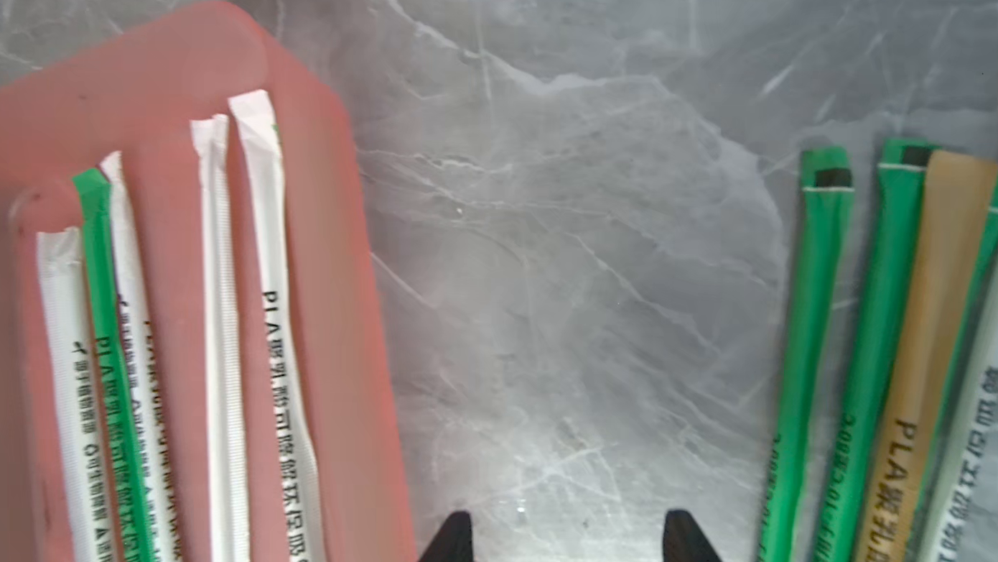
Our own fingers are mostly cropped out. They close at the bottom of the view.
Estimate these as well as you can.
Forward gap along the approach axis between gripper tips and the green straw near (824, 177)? 7.0 centimeters
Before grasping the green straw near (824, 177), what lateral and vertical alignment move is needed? 7.0 centimeters right, 4.7 centimeters up
